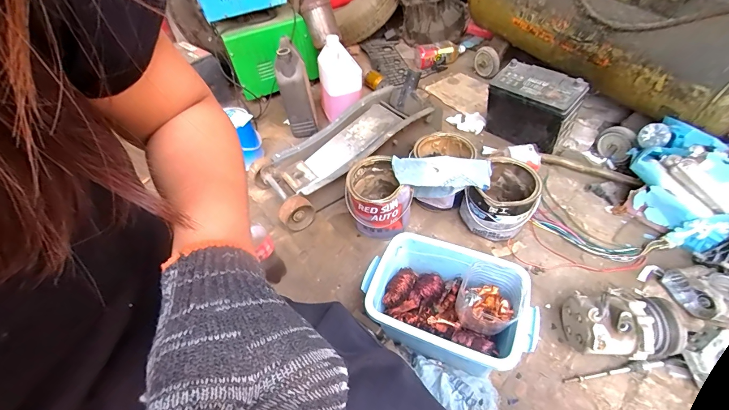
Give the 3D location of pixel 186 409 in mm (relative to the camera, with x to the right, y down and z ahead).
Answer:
(-63, 72, 118)

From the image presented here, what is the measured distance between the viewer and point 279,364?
0.444 ft

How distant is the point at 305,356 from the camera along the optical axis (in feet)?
0.464

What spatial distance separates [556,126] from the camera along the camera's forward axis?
0.865 m

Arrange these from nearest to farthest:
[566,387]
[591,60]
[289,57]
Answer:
1. [566,387]
2. [591,60]
3. [289,57]

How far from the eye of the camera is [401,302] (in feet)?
2.142

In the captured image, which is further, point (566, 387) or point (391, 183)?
point (391, 183)

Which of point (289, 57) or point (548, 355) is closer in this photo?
point (548, 355)

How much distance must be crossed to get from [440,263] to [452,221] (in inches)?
8.91

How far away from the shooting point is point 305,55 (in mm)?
1307

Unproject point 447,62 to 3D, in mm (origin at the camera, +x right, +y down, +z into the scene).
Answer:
(355, -610, 1436)

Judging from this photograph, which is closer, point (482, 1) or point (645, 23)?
point (645, 23)

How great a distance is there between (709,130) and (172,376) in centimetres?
104.4

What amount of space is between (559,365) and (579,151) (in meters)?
0.638

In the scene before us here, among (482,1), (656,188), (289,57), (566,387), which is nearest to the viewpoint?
(566,387)

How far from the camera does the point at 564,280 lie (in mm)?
733

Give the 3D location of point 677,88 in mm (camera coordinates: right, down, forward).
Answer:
(687, -255, 734)

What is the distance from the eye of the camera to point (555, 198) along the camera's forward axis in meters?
0.881

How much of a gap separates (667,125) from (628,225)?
0.244m

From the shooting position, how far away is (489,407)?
597 mm

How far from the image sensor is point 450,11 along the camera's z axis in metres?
1.548

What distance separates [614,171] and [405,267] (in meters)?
0.629

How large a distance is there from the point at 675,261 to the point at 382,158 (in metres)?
0.681
